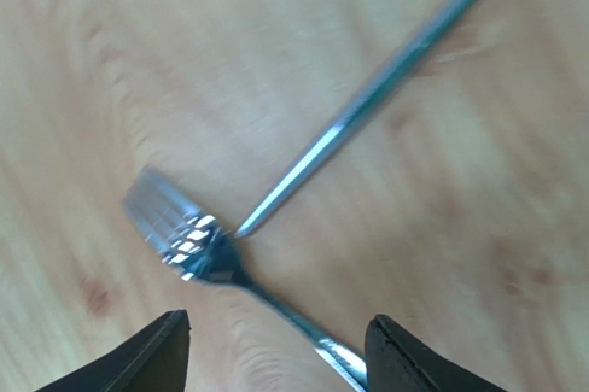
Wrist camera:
Picture this frame reflected across its horizontal center line. On which side of the thin silver utensil near (351, 117), right or left, does the silver fork near (180, 229) land?
left
If the silver fork near (180, 229) is dragged toward the thin silver utensil near (351, 117), which side of the silver fork near (180, 229) trails, left or right?
left
